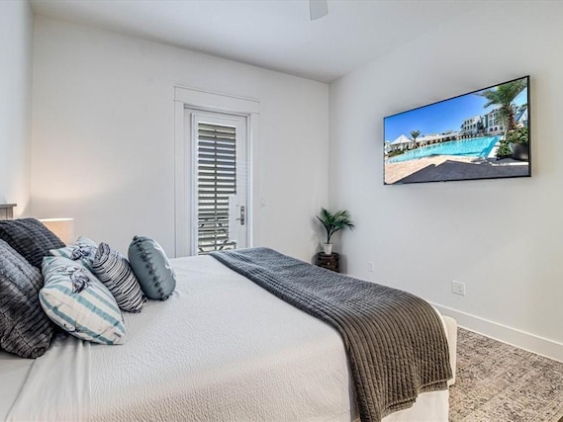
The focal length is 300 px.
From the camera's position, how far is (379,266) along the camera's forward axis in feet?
11.9

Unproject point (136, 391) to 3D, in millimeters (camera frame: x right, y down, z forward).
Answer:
(-401, 499, 827)

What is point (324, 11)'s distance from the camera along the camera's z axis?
1.94 metres

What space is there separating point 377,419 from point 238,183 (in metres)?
3.07

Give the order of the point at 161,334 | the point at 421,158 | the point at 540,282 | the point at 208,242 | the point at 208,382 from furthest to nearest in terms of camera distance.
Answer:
the point at 208,242 > the point at 421,158 > the point at 540,282 > the point at 161,334 > the point at 208,382

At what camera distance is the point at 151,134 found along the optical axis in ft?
10.5

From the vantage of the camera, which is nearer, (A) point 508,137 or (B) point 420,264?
(A) point 508,137

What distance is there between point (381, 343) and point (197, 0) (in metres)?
2.86

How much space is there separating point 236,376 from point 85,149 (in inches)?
113

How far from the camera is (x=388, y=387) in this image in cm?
116

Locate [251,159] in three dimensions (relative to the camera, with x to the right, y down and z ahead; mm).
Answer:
(-377, -651, 3810)

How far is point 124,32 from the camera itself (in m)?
3.01

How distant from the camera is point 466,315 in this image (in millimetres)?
2737

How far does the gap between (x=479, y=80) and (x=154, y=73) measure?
3145 mm

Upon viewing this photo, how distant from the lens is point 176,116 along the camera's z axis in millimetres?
3334

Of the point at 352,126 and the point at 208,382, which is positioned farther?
the point at 352,126

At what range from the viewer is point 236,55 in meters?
3.50

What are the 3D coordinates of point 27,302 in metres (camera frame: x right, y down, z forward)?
(-0.81, 0.29, 0.95)

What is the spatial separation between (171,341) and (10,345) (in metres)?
0.46

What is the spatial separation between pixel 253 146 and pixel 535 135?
2738 millimetres

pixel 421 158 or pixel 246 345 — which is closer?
pixel 246 345

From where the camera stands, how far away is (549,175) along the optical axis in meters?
2.23

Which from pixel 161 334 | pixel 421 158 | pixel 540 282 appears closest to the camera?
pixel 161 334
